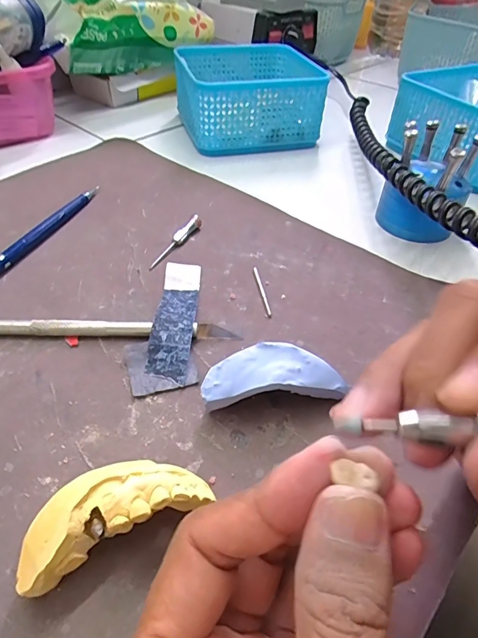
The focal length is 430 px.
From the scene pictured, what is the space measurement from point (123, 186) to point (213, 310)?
16.7 cm

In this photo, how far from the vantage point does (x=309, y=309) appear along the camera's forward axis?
25.7 cm

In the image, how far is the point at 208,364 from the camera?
223 millimetres

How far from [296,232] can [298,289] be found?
0.066 m

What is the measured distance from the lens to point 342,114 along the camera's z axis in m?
0.537

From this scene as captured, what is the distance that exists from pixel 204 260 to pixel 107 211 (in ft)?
0.310

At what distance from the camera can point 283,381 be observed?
192 mm

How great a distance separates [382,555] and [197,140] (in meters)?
0.390

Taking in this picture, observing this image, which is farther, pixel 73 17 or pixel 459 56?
pixel 459 56

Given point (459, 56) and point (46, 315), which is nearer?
point (46, 315)

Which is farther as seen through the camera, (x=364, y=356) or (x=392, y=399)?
(x=364, y=356)

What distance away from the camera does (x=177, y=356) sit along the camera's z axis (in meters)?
0.219

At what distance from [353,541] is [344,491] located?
10mm

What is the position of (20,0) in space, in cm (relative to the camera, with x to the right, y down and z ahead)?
(-18.3, -26.7, 36.0)

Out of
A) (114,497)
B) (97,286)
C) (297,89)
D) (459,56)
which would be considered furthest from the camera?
(459,56)

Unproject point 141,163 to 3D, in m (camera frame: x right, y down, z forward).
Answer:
(-0.088, -0.140, 0.387)

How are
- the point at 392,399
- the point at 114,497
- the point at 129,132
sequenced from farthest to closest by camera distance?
the point at 129,132
the point at 114,497
the point at 392,399

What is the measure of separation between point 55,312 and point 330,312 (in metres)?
0.160

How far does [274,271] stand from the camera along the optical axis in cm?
28.0

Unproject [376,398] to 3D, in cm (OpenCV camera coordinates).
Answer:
(3.7, 2.1, 11.4)

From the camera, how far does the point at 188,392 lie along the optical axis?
8.22 inches

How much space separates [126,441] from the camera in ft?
0.621

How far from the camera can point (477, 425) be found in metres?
0.099
